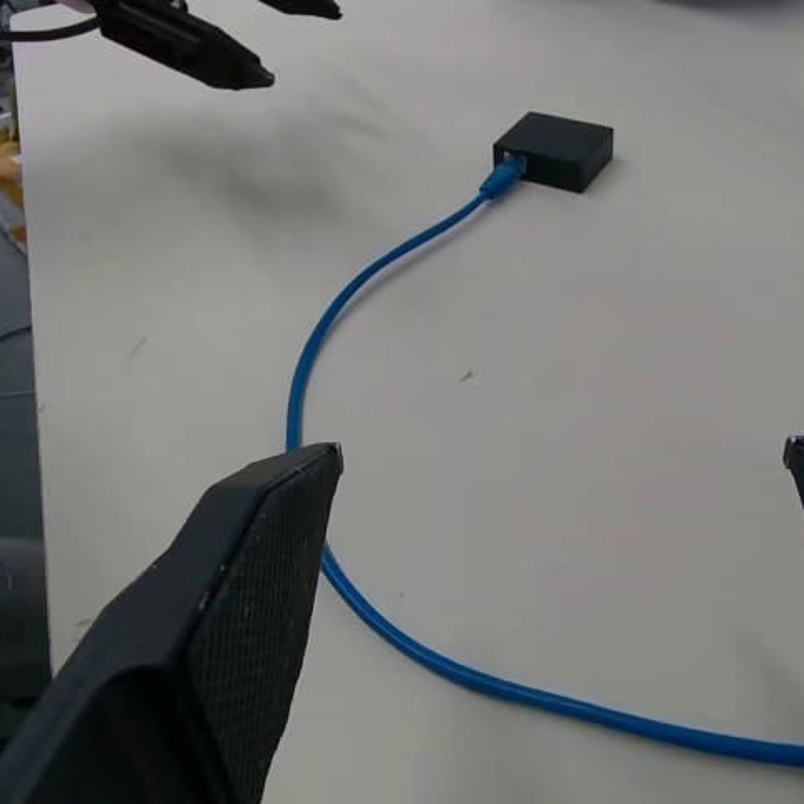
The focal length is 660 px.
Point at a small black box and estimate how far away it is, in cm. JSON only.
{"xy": [565, 151], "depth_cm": 34.9}
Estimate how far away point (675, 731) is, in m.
0.16
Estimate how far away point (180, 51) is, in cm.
31.5
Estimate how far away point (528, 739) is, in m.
0.17
